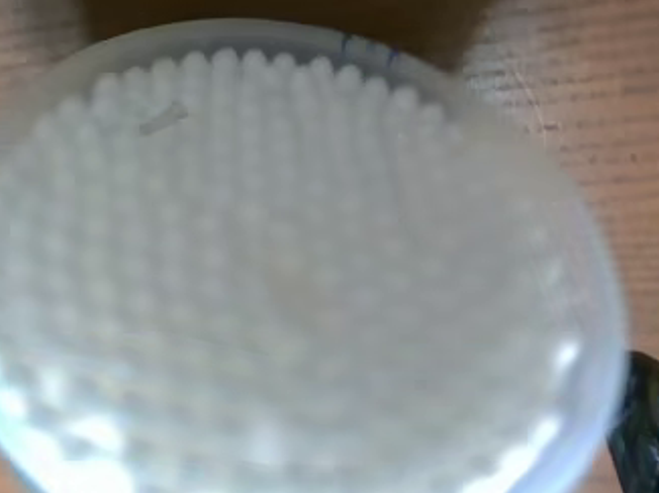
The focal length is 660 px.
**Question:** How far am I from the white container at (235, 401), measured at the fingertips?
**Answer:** roughly 0.026 meters

